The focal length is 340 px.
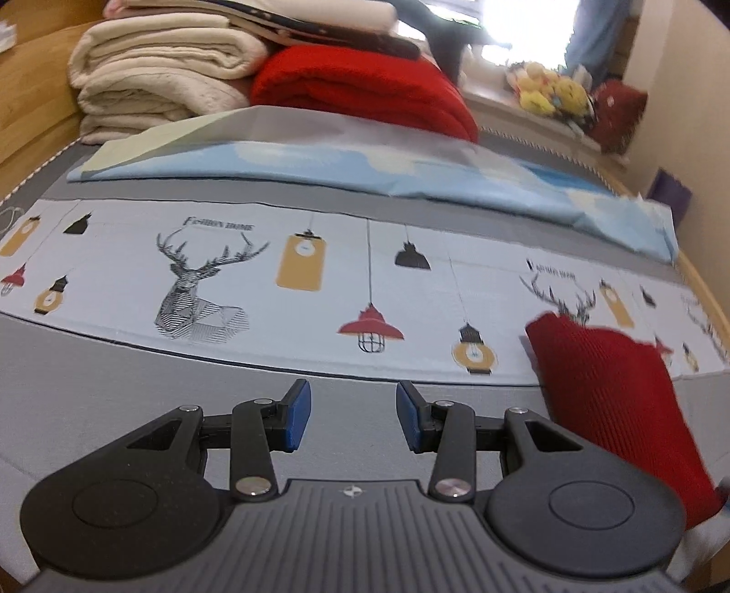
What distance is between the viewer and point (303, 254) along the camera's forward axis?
50.6 cm

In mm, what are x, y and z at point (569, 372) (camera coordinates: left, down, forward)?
(-262, 82, 352)

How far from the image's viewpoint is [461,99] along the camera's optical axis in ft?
2.42

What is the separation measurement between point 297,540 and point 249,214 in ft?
1.89

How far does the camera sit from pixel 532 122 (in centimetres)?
112.1

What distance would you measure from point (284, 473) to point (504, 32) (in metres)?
2.41

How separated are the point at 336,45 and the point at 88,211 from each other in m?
0.69

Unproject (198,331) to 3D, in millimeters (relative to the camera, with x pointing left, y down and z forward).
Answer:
(191, 31, 383)

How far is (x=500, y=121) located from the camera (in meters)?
1.14

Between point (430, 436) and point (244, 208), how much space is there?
0.56 metres

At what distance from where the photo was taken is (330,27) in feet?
2.07

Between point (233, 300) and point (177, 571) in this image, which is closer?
point (177, 571)

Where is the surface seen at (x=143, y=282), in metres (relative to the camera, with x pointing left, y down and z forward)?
(0.302, -0.033, 0.418)

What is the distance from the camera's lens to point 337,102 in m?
0.68

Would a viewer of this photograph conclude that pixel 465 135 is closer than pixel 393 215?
No

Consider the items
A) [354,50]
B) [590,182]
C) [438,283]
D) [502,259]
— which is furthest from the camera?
[590,182]

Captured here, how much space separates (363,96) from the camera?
66.9cm

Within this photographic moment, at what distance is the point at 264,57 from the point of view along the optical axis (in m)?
0.67

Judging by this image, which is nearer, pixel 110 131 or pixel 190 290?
pixel 190 290

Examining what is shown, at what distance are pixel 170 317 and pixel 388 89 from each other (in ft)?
2.12

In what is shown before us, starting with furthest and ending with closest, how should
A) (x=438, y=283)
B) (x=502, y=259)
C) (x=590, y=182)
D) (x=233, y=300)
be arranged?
(x=590, y=182) → (x=502, y=259) → (x=438, y=283) → (x=233, y=300)

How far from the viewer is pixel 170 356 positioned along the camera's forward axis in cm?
35.5

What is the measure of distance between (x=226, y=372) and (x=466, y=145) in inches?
30.14
